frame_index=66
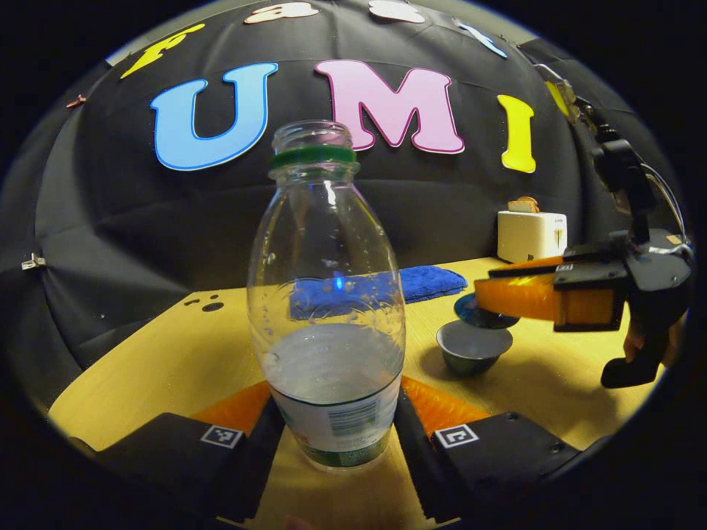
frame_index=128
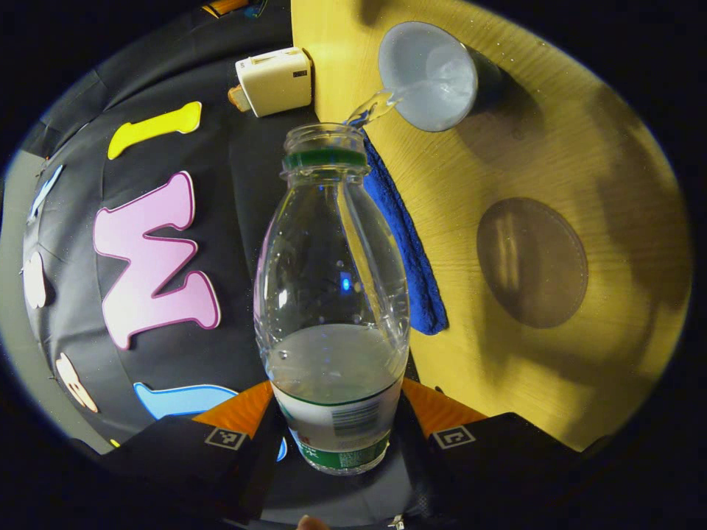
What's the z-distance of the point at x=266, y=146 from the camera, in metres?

0.430

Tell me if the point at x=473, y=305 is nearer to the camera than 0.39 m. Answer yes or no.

Yes.

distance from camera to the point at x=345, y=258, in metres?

0.074

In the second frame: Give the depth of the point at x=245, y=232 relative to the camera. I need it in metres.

0.382

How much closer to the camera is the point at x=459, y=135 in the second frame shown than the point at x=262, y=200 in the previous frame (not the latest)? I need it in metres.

0.285

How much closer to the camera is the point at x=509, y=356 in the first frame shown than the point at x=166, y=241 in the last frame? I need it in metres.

0.112

